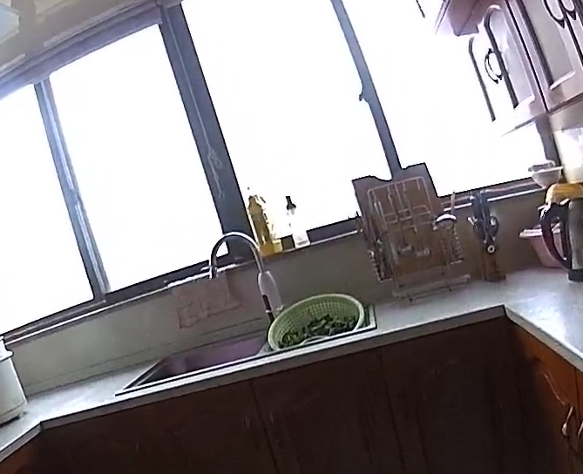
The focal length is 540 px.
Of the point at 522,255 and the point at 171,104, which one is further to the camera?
the point at 171,104

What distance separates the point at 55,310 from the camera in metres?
2.270

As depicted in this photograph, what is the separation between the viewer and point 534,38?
1.249 m

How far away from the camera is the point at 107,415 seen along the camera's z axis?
56.90 inches

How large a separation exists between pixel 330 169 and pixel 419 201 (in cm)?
49.6

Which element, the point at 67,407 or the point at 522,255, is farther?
the point at 522,255

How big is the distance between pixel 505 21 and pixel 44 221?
2.002 meters

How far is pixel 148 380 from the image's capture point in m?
1.702

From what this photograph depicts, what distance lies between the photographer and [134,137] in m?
2.222

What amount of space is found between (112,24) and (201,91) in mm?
539

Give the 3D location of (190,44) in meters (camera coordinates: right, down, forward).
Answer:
(-0.405, -0.843, 2.169)

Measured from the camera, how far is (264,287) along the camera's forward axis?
1.804 metres

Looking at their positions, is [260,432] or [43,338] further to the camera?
[43,338]

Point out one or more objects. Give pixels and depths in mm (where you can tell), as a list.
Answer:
- green colander [316,321]
- kettle [582,239]: 1324 mm
- sink [194,361]

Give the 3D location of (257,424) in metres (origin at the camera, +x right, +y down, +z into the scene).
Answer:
(-0.091, 0.509, 1.397)

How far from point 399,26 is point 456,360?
141.8 cm

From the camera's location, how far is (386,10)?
6.848 ft

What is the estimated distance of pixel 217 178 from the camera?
215.9cm
